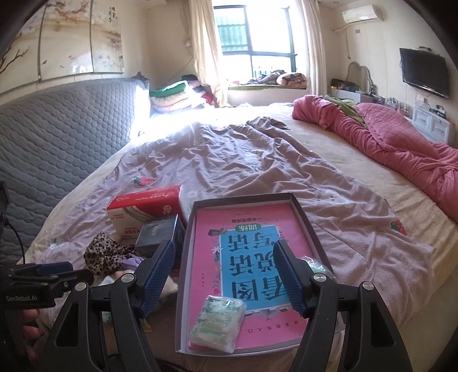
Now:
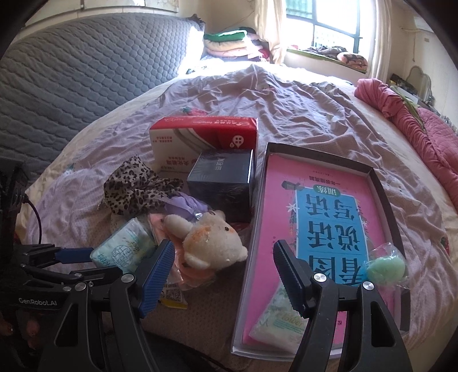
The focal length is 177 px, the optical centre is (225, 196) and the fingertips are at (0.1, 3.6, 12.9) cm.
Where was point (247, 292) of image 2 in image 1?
[182, 312]
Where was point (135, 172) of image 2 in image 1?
[102, 245]
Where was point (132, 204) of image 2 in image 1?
[105, 267]
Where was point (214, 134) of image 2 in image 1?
[150, 208]
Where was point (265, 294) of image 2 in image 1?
[194, 312]
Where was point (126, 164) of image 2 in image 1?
[95, 239]
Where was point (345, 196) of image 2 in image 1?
[265, 227]
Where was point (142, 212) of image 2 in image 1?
[112, 271]
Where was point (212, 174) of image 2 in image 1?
[150, 239]
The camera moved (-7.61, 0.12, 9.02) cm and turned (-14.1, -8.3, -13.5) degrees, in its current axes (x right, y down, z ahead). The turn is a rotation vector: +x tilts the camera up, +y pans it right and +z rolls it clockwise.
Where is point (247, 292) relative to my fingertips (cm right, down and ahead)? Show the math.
Same point in image 1: (182, 312)
Lens distortion: too large to triangulate
Depth ≈ 14.9 cm
Right of the camera ≈ 2.0 cm
Down from the camera ≈ 9.1 cm
From the fingertips = (right, down, depth) - fingertips = (2.0, 9.1, 14.9) - (0.1, 3.6, 12.9) = (1.9, 5.5, 2.0) cm
Between the fingers? no
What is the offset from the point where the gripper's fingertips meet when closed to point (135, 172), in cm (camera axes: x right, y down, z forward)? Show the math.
Same point in image 1: (102, 245)
Lens distortion: too large to triangulate
Depth ≈ 21.7 cm
Right of the camera ≈ -12.2 cm
Down from the camera ≈ -3.1 cm
From the fingertips = (right, down, depth) - fingertips = (-12.2, -3.1, 21.7) - (0.1, 3.6, 12.9) = (-12.3, -6.7, 8.8) cm
Between the fingers? no
